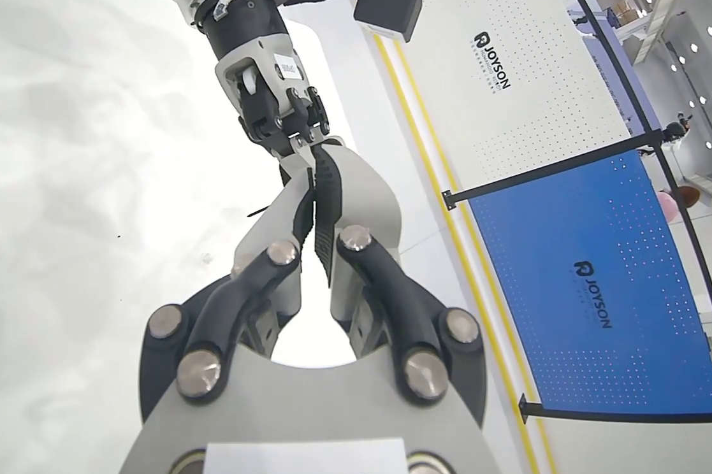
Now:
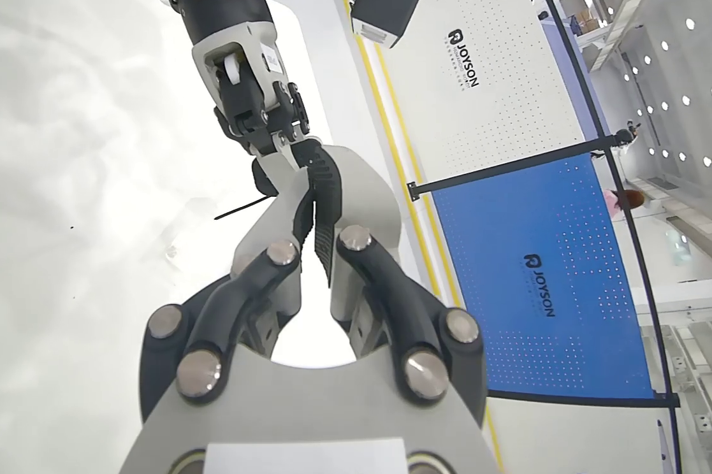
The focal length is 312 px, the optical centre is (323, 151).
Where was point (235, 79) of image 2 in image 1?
[252, 90]
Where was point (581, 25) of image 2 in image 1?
[619, 16]
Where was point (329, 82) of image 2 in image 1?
[356, 94]
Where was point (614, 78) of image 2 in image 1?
[660, 69]
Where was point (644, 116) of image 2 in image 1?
[697, 108]
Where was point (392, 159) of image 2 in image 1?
[424, 167]
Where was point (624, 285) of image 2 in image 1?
[685, 291]
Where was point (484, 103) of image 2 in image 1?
[518, 104]
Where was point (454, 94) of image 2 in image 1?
[484, 98]
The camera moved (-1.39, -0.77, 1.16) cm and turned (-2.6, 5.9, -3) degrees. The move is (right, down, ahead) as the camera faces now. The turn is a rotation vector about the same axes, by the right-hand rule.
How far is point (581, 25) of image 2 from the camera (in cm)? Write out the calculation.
Match in image 1: (619, 16)
Lens distortion: too large to triangulate
Depth ≈ 484.4 cm
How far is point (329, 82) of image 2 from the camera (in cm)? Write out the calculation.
Match in image 1: (356, 94)
Lens distortion: small
Without the rotation = (356, 94) rotated by (2.6, -5.9, 3) degrees = (327, 81)
Parallax in x = 327 − 329 = -2 px, too small to triangulate
Depth ≈ 171.1 cm
